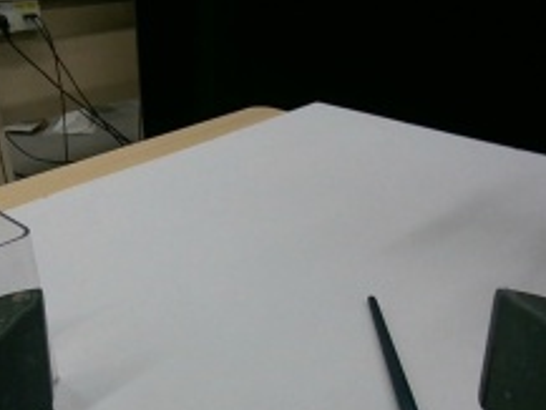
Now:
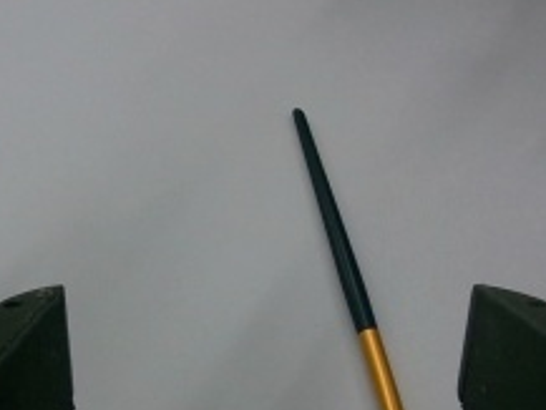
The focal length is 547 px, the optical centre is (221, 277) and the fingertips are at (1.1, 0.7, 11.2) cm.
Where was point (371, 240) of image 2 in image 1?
[425, 382]
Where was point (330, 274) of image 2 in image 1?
[389, 397]
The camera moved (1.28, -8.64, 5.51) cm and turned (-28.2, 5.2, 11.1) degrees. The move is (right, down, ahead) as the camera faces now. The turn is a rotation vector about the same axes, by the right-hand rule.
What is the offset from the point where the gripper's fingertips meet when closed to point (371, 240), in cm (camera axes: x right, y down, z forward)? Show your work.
Match in image 1: (425, 382)
Lens distortion: small
Without the rotation = (425, 382) rotated by (28.2, -5.2, -11.1) degrees = (367, 71)
Parallax in y = 71 − 240 = -169 px
Pixels from centre = 71 − 277 = -206 px
Depth = (focal length × move down − pixels from centre × move ahead) / parallax = (547 × (-8.64) − (-206) × 5.51) / (-169) = (-4726.08 − (-1135.06)) / (-169) = -3591.02 / (-169) = 21.2 cm
Right of the camera = (x − centre x) × depth / focal length = (371 − 221) × 21.2 / 547 = 5.8 cm
Down from the camera = (y − centre y) × depth / focal length = (240 − 277) × 21.2 / 547 = -1.4 cm
From the fingertips = (right, down, depth) − fingertips = (5.8, -1.4, 21.2) − (1.1, 0.7, 11.2) = (4.7, -2.1, 10.0) cm
If I closed now, would that point be between the fingertips? no
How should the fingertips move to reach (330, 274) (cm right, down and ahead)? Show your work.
Match in image 1: (389, 397)
Lens distortion: small
Without the rotation = (389, 397) rotated by (28.2, -5.2, -11.1) degrees = (333, 93)
Parallax in y = 93 − 274 = -181 px
Pixels from centre = 93 − 277 = -184 px
Depth = (focal length × move down − pixels from centre × move ahead) / parallax = (547 × (-8.64) − (-184) × 5.51) / (-181) = (-4726.08 − (-1013.84)) / (-181) = -3712.24 / (-181) = 20.5 cm
Right of the camera = (x − centre x) × depth / focal length = (330 − 221) × 20.5 / 547 = 4.1 cm
Down from the camera = (y − centre y) × depth / focal length = (274 − 277) × 20.5 / 547 = -0.1 cm
From the fingertips = (right, down, depth) − fingertips = (4.1, -0.1, 20.5) − (1.1, 0.7, 11.2) = (3.0, -0.8, 9.3) cm
If I closed now, would that point be between the fingertips? no
